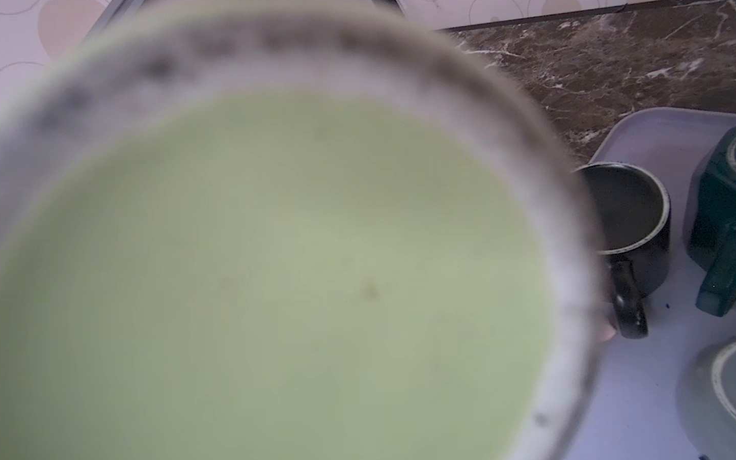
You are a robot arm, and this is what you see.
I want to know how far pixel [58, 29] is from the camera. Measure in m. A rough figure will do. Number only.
0.42
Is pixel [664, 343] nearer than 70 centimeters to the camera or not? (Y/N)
Y
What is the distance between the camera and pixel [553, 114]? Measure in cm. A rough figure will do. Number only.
47
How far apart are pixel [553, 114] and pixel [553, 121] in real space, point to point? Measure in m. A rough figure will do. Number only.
0.01
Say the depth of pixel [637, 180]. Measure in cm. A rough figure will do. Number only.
29
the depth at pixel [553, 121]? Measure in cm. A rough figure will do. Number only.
47
